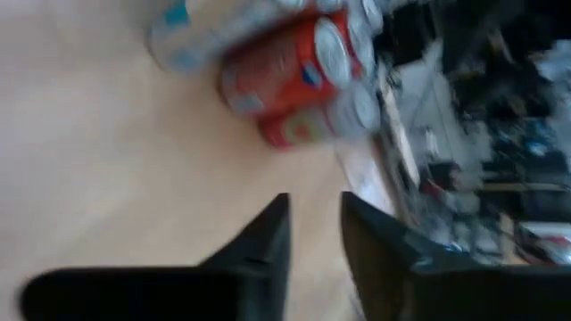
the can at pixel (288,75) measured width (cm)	6.2
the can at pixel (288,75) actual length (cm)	12.4
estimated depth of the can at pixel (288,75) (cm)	23.9
